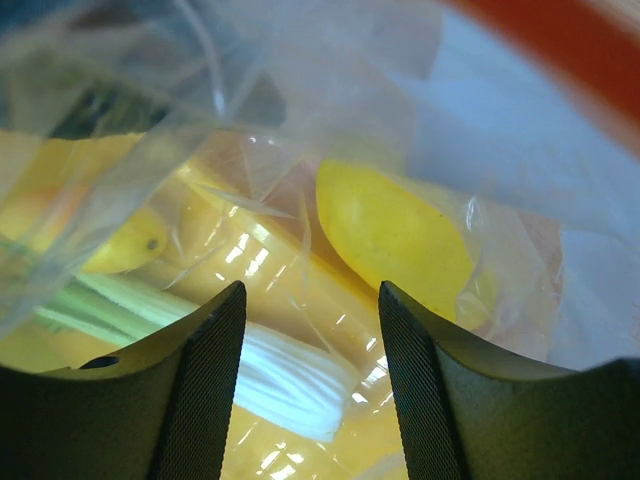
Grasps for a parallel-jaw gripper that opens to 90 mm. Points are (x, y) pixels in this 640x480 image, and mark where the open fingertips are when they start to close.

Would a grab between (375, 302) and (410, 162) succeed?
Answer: Yes

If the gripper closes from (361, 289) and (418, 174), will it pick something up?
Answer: Yes

